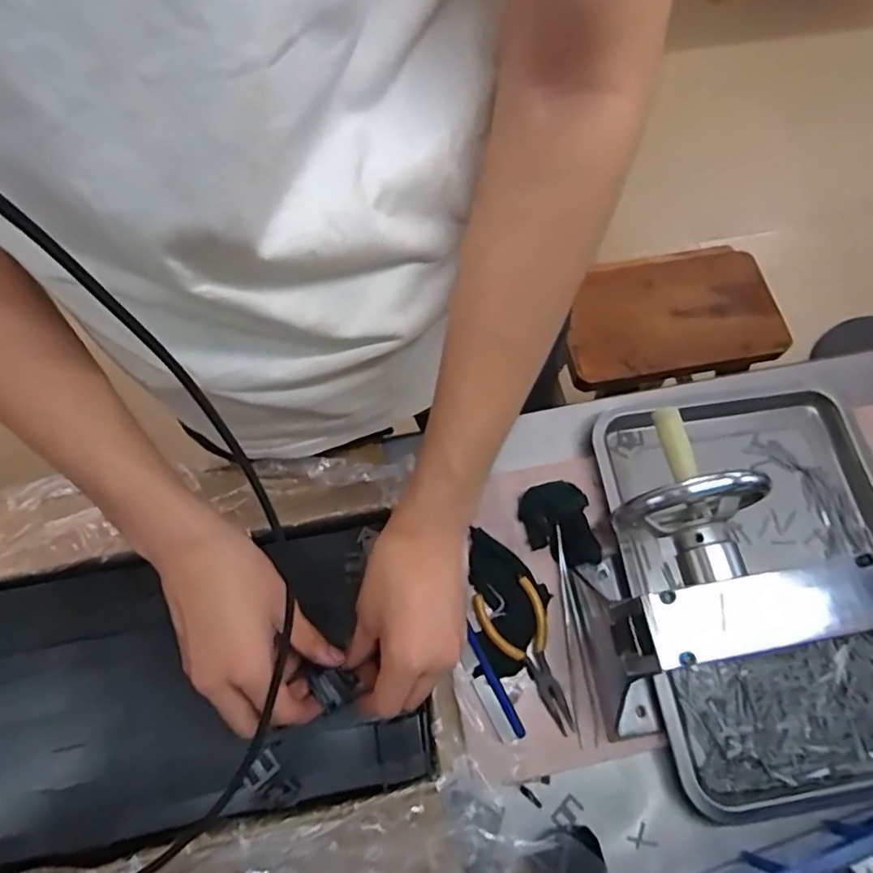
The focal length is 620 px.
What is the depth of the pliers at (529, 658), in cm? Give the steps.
Opposite edges: (518, 579), (575, 725)
True span parallel to the image plane ≈ 12.7 cm
Span in the image = √((575 - 518)² + (725 - 579)²) = 157 px
Depth = focal length · true span / span in the image = 620 · 12.7 / 157 = 50.2 cm
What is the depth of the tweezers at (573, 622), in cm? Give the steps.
Opposite edges: (554, 528), (597, 747)
True span parallel to the image plane ≈ 18.7 cm
Span in the image = √((597 - 554)² + (747 - 528)²) = 223 px
Depth = focal length · true span / span in the image = 620 · 18.7 / 223 = 52.0 cm
